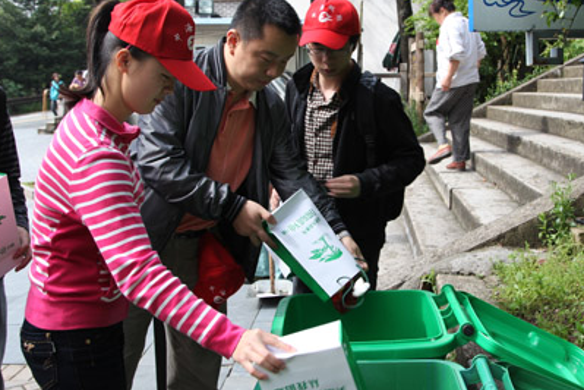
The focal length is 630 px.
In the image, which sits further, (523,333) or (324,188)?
(324,188)

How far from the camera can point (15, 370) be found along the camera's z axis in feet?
13.1

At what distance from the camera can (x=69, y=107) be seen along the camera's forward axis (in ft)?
6.22

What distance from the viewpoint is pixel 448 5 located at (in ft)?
23.7

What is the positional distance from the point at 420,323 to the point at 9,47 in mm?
42370

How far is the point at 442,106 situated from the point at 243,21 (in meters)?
5.41

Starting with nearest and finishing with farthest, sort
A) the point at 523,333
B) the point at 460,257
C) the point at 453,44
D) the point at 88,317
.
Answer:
the point at 88,317, the point at 523,333, the point at 460,257, the point at 453,44

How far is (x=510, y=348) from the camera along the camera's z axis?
2017 millimetres

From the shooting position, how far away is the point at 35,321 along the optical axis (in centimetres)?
179

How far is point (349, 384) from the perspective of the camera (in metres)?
1.45

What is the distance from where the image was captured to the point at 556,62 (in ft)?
12.7

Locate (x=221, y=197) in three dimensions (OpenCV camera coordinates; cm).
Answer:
(-23, 1, 212)

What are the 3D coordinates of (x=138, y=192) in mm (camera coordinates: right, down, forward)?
(-420, -7, 1762)

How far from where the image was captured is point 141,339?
8.09 feet

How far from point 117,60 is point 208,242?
0.92 metres

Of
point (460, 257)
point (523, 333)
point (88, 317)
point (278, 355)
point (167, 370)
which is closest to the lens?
point (278, 355)

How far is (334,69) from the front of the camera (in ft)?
9.22

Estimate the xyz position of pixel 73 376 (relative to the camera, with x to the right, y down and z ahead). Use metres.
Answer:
(-0.58, 0.48, 1.77)

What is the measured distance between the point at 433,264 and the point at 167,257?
2220 millimetres

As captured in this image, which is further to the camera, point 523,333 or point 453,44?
point 453,44

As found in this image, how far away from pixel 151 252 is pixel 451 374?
85cm

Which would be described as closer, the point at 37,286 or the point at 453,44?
the point at 37,286

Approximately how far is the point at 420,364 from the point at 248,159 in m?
1.04
